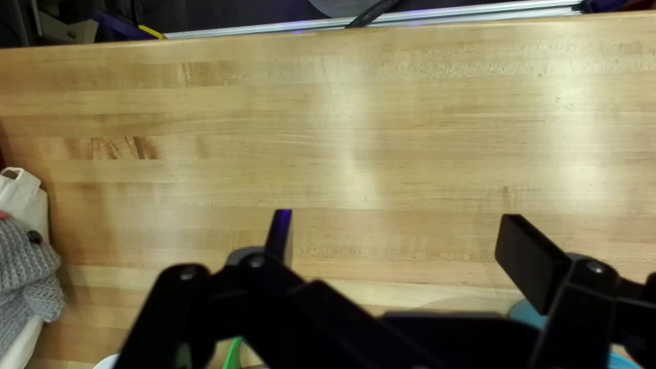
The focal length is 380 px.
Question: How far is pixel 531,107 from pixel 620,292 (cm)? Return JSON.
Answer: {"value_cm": 29.3}

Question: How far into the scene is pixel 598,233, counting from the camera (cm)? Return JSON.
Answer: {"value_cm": 36.2}

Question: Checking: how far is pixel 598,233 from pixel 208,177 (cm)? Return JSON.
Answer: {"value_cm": 40.5}

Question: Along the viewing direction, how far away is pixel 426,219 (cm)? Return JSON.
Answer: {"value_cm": 39.0}

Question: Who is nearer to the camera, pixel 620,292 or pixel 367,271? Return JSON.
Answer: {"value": "pixel 620,292"}

